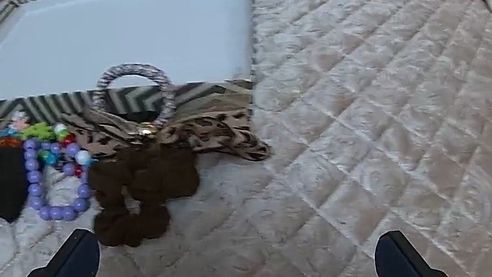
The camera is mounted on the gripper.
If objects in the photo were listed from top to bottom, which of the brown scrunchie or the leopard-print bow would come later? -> the brown scrunchie
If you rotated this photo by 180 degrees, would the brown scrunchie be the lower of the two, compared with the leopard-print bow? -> no
